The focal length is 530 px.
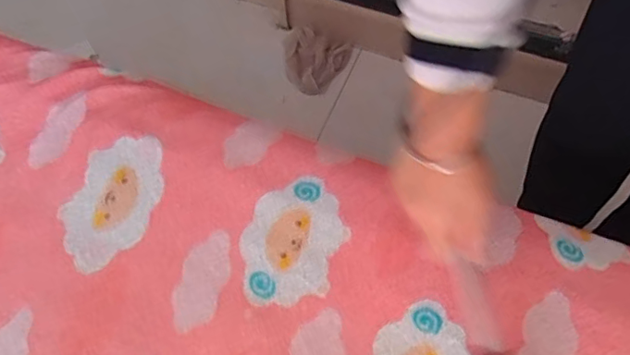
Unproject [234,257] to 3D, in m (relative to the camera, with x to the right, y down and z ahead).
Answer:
(-0.087, 0.087, 0.576)

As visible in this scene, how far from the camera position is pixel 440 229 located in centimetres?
48.4

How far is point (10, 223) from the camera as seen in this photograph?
601mm

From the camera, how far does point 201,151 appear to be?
635 millimetres

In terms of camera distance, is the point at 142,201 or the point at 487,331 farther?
the point at 142,201

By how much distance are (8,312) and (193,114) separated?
0.295 m

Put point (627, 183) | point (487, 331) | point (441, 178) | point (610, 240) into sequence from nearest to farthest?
point (441, 178)
point (487, 331)
point (610, 240)
point (627, 183)

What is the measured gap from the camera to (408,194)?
19.07 inches

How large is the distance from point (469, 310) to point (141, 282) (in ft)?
1.134

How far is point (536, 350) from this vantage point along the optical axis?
0.513m

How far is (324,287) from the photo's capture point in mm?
555

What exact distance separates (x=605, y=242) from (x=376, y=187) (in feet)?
0.851

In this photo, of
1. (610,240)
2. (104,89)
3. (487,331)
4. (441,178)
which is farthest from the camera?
(104,89)

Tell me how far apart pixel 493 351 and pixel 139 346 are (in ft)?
1.160

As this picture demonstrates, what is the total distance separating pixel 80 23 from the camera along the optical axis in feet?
5.413

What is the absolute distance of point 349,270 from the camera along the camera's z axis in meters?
0.561

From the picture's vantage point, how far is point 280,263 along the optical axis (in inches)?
22.46

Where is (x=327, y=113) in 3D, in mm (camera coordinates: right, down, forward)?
(28, -148, 1222)

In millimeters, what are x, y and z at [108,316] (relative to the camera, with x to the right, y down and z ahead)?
(-213, 144, 553)

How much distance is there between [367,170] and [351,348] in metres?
0.205

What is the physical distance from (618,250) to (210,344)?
1.466 ft

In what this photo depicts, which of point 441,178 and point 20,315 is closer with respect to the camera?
point 441,178

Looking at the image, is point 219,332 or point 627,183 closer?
point 219,332
